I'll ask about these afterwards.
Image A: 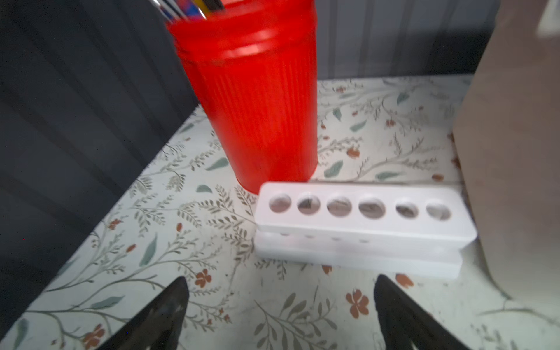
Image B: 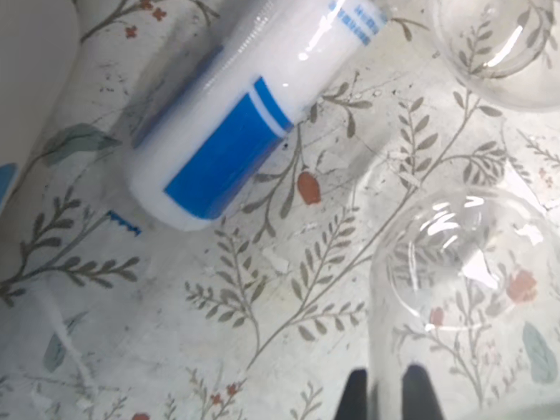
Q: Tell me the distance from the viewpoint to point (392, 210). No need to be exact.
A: 16 cm.
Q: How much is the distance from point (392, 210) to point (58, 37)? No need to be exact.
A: 11 cm.
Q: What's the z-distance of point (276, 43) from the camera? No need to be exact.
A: 12 cm.
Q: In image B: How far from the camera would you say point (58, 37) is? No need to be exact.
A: 16 cm.
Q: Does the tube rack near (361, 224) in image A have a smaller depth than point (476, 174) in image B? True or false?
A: True.
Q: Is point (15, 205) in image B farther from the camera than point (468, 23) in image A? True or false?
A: False.
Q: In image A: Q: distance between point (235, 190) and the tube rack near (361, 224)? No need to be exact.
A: 15 cm.
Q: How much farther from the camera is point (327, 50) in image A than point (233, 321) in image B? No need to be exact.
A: 19 cm.
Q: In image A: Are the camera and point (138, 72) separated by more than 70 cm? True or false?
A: False.
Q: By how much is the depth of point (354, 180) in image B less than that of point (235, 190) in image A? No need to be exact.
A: 7 cm.
